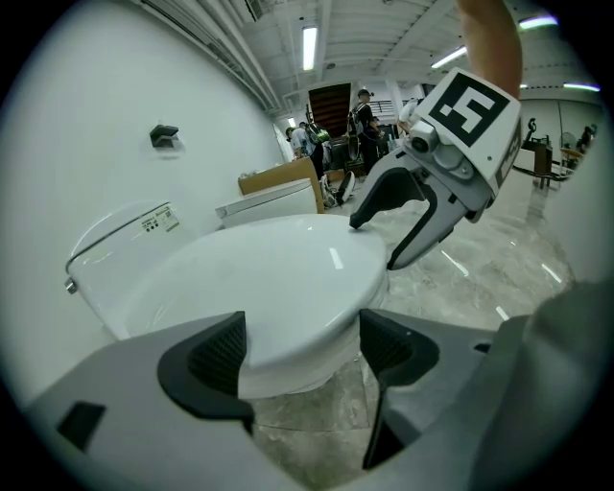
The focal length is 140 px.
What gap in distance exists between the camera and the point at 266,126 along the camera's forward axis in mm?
3103

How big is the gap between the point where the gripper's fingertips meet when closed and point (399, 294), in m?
0.612

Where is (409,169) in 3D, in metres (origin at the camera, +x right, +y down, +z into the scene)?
(0.108, -0.077, 0.124)

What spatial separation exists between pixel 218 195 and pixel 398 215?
1.573 metres

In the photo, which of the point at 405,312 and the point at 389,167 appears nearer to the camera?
the point at 389,167

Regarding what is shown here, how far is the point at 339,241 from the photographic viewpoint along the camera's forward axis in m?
0.148

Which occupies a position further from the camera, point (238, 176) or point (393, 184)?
point (238, 176)

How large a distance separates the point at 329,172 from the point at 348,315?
4.214m

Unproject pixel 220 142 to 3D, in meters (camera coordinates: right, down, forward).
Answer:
(-0.891, -1.041, 1.193)

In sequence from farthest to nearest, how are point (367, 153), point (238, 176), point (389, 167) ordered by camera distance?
point (367, 153) → point (238, 176) → point (389, 167)

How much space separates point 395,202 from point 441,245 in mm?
830

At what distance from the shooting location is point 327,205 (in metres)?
1.791

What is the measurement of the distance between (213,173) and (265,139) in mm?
2419

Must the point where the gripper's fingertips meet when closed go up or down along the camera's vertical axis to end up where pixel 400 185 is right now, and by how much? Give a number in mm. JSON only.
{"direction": "up", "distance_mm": 124}

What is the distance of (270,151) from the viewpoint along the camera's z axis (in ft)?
9.680

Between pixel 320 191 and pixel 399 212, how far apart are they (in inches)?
36.88

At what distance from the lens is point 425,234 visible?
4.37 inches

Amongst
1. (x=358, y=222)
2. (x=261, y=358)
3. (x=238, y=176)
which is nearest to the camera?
(x=261, y=358)

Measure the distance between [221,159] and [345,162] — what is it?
3.277 m

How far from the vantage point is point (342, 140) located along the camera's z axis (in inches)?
133.53

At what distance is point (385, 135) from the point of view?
3.214m

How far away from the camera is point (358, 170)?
11.571 ft

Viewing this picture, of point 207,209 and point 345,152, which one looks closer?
point 207,209

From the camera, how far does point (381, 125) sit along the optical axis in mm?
3153

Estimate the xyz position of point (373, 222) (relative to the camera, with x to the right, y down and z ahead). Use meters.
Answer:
(0.567, -0.167, 1.152)

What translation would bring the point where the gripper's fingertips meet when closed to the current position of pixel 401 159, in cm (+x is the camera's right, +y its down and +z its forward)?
(9.6, -14.5, 2.0)

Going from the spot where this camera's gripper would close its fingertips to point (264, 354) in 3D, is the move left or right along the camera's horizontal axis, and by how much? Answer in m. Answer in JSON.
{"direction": "left", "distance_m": 0.033}
